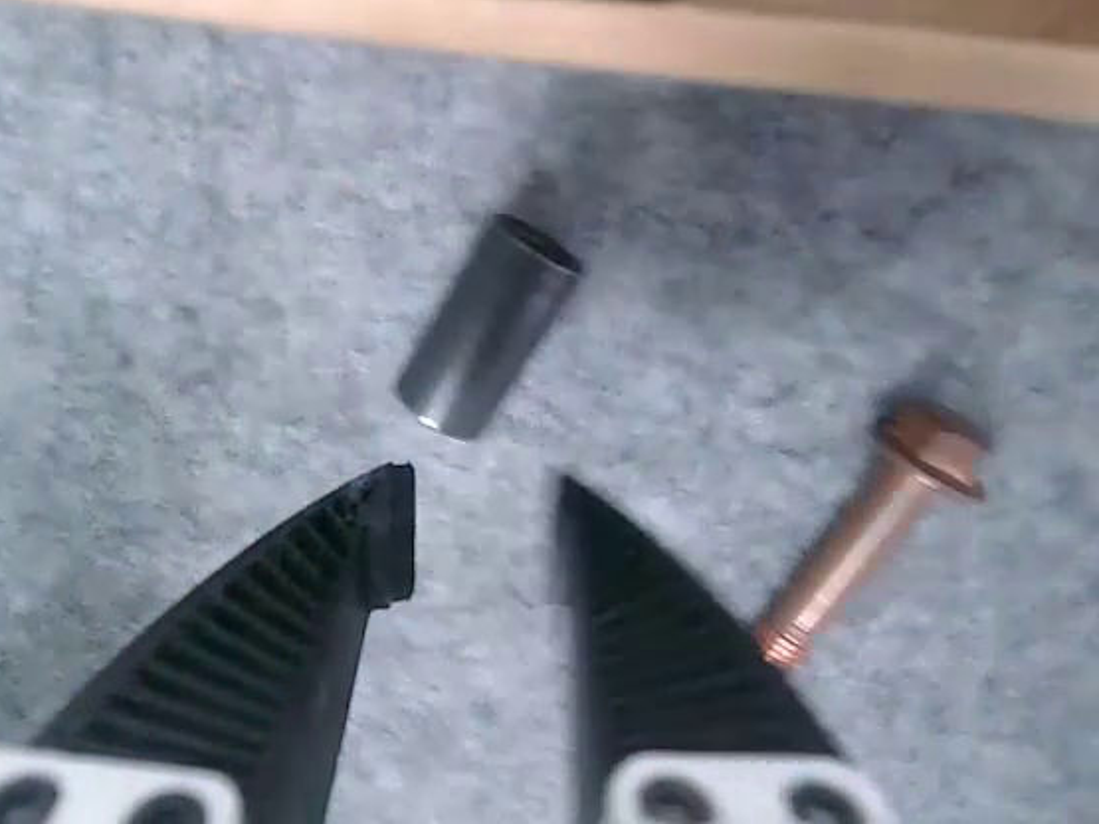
<question>The black sleeve at column 486, row 329: how wide, in cm? Digits only.</question>
<answer>1.7</answer>
<question>Figure out the length of the black sleeve at column 486, row 329. Measure in cm. Digits only.</question>
<answer>3.7</answer>
<question>Tell me which of the cardboard box at column 428, row 24 and the black sleeve at column 486, row 329 sits nearer to the lens.</question>
<answer>cardboard box</answer>
